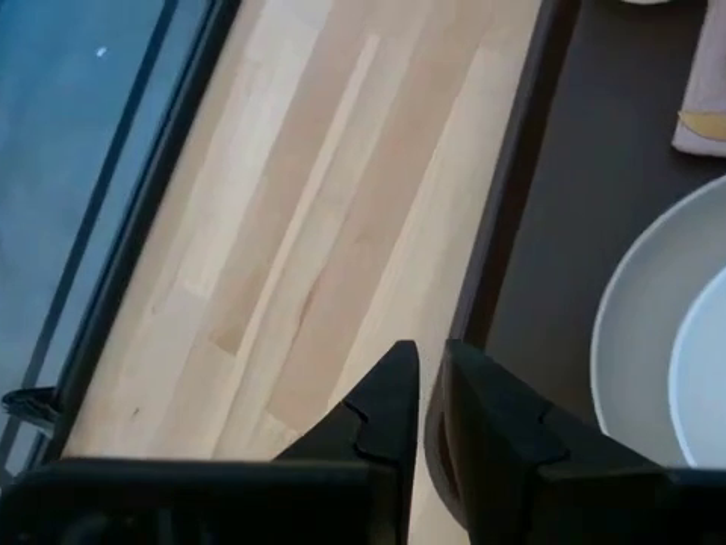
I want to know how far point (x=533, y=430) is from the camera.
1: 23.0 centimeters
2: 6.4 centimeters
3: 12.1 centimeters
Answer: 2: 6.4 centimeters
Can you measure point (x=318, y=118) to point (x=434, y=433)?
1: 26.3 centimeters
2: 39.9 centimeters
Answer: 1: 26.3 centimeters
Quick sanity check: point (x=318, y=118) more than 23 centimeters out from the camera?
1: Yes
2: No
Answer: 1: Yes
distance from camera to point (x=209, y=353)?
1: 12.3 centimeters
2: 41.8 centimeters
3: 22.7 centimeters
Answer: 2: 41.8 centimeters
What is the distance between the camera and point (x=549, y=288)?
1: 53.3 centimeters
2: 31.4 centimeters
3: 153.3 centimeters
4: 90.4 centimeters
Answer: 2: 31.4 centimeters
